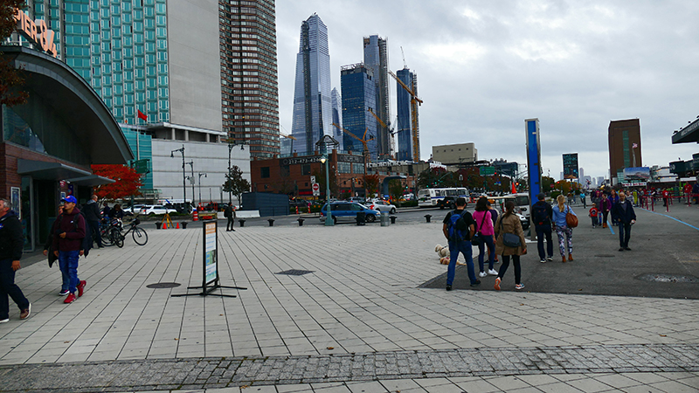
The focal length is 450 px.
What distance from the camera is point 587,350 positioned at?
16.3 feet

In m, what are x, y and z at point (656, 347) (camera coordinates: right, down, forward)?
(3.44, 1.69, 5.02)

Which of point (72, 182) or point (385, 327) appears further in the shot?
point (72, 182)

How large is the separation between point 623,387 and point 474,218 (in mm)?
5206

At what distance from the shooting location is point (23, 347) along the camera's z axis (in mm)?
5461

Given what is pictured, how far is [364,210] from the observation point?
3159 cm

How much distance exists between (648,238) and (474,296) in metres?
11.1

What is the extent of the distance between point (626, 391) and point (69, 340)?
20.6 feet

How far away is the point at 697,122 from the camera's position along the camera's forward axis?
143ft

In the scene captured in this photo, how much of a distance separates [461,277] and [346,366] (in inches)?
229

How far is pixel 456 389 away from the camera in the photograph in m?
4.03

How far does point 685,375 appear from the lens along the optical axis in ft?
13.8

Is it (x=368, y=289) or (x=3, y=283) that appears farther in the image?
(x=368, y=289)

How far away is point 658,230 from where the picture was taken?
18.2m

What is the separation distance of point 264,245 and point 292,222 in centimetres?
1815

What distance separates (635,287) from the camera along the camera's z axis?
27.1 ft

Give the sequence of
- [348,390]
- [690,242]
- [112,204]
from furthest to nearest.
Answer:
[112,204] > [690,242] > [348,390]

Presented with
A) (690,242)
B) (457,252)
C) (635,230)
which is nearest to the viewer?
(457,252)

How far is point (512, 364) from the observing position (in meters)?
4.58

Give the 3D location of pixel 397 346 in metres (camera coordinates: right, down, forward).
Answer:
(0.57, 1.76, 5.26)

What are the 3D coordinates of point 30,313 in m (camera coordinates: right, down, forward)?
(-5.08, 1.86, 7.13)

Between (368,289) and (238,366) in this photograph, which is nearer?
(238,366)

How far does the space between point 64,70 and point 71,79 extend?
2.53 ft
